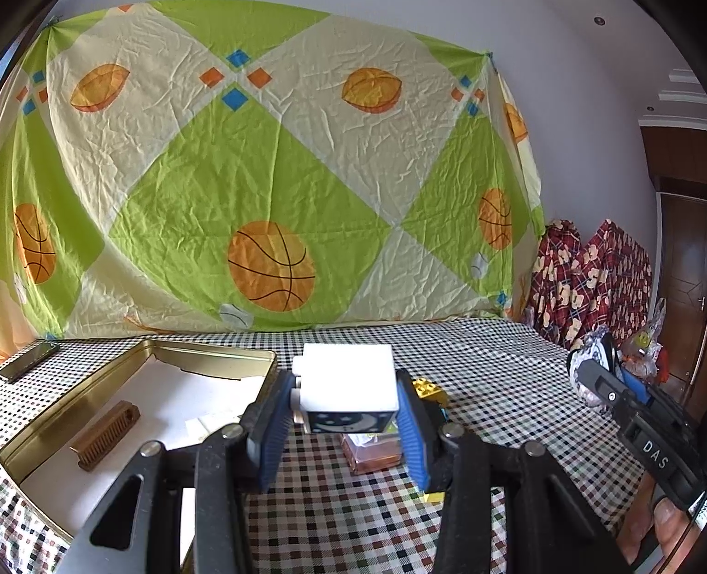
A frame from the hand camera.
distance camera point x=119, y=225
Reply in plain English. The distance between the lens and point x=119, y=225 is 34.8 cm.
Point x=482, y=186 is how far from the camera? Reply in plain English. The camera's distance to point x=482, y=186 comes out to 61.2 cm.
Tell me how far into the scene point x=223, y=272 sits, measured from the camera. Reply in plain English. The z-distance from the camera to point x=223, y=272 is 43.3 cm.
Quick one: point x=461, y=465 nearer the lens than point x=408, y=111? yes
Quick sanity check: point x=234, y=431 more than 15 cm out from the camera? no
what depth is point x=508, y=352 at
Reply in plain English. From where the picture was taken, point x=508, y=352 is about 45.3 cm away.
